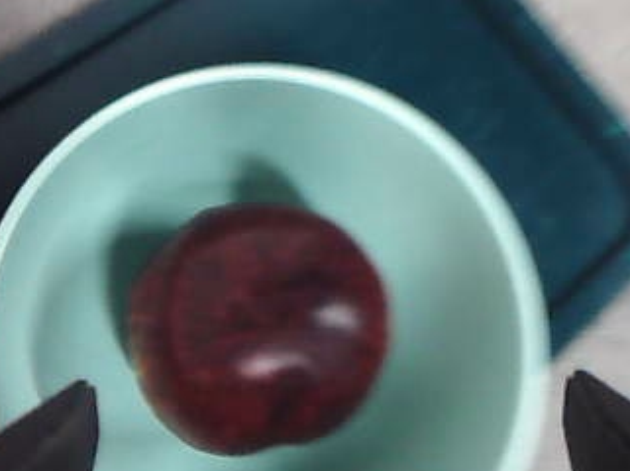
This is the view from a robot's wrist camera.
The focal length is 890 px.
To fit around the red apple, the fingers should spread 57 millimeters.
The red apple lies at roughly 185 millimeters from the camera.
